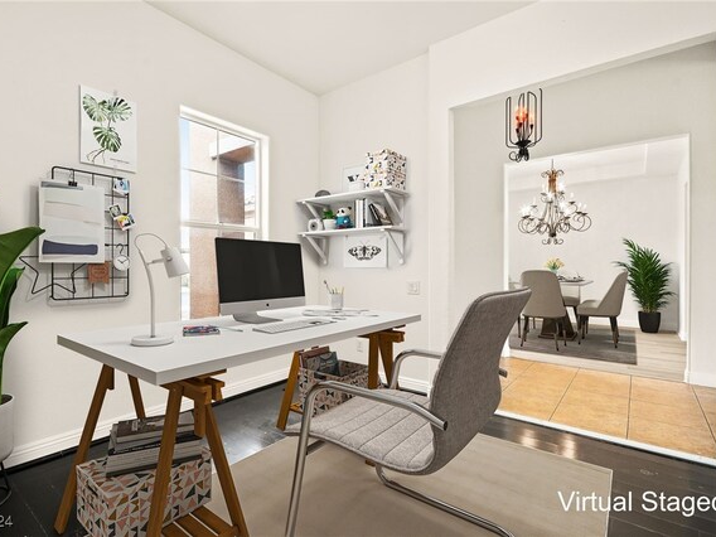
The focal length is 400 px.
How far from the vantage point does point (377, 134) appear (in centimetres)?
352

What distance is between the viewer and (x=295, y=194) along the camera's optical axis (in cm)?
364

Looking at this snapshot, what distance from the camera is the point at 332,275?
3.79 metres

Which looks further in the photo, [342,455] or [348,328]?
[342,455]

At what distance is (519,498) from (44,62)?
319 cm

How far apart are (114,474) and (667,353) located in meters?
5.73

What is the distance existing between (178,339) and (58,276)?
3.64 ft

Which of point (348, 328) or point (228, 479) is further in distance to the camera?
point (348, 328)

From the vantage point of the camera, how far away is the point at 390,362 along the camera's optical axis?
2.16 m

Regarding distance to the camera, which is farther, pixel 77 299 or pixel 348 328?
pixel 77 299

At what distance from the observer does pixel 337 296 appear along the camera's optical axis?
2466mm

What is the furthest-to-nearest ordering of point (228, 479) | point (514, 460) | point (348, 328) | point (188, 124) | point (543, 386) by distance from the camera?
point (543, 386) > point (188, 124) > point (514, 460) > point (348, 328) > point (228, 479)

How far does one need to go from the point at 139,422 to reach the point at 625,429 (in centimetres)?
278

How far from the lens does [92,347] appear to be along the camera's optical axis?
1.35 m

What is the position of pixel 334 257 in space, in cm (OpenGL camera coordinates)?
(-22, 10, -377)

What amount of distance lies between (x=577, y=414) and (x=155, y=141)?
11.2 ft

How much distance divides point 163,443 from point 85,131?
188 cm

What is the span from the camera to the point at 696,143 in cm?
385

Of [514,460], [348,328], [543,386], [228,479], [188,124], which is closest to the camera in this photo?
[228,479]

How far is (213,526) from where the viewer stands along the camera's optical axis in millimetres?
1420

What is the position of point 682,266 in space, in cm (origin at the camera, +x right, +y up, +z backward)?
(499, 3, -635)

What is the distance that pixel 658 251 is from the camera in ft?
22.4

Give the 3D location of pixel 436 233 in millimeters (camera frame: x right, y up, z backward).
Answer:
(591, 262, -3052)
